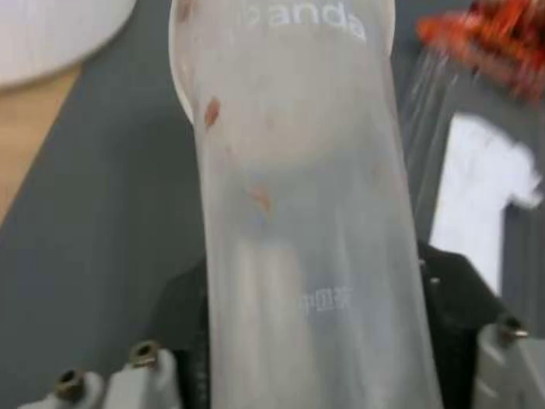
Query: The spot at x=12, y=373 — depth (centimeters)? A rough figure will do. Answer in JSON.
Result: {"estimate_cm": 14}
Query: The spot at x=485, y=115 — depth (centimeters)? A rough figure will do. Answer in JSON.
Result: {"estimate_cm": 28}
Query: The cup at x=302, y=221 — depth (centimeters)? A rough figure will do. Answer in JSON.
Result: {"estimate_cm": 10}
